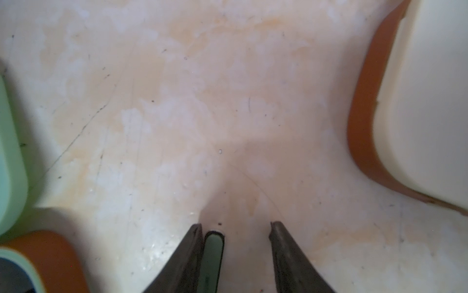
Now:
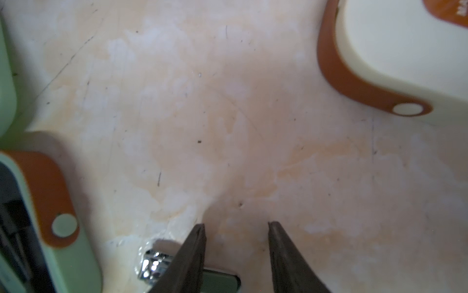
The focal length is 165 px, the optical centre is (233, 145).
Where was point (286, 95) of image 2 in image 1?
[311, 176]
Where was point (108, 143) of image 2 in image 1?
[124, 223]
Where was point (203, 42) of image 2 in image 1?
[224, 114]
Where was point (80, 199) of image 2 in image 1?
[96, 281]
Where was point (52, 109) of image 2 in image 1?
[64, 184]
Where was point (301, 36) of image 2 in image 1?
[329, 111]
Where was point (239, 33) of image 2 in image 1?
[263, 106]
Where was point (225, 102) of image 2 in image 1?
[247, 182]
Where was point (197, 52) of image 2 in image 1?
[217, 126]
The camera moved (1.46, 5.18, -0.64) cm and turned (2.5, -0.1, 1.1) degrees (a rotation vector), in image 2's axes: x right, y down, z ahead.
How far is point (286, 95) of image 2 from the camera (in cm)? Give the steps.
In image 1: (311, 176)
Lens distortion: small
Corrected for the turn = (311, 176) rotated by (-2.5, 0.1, -1.1) degrees = (313, 182)
Disparity in y = 182 - 95 = 87 px
Pixels from centre = 182 - 145 = 37 px
Depth = (focal length · move down - pixels from centre · move ahead) / disparity = (165 · 5.18 - 37 · (-0.64)) / 87 = (854.7 - (-23.68)) / 87 = 878.38 / 87 = 10.1 cm
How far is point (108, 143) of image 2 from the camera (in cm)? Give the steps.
In image 1: (124, 223)
Lens distortion: small, but non-square pixels can throw off triangulation
Estimated depth ≈ 10.6 cm
